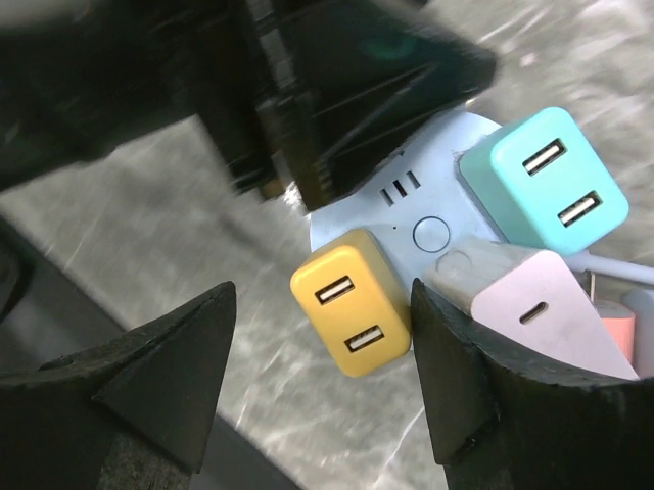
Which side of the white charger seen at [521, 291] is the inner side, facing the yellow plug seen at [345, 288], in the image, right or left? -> Left.
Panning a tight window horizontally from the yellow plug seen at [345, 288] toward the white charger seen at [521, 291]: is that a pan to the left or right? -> Right.
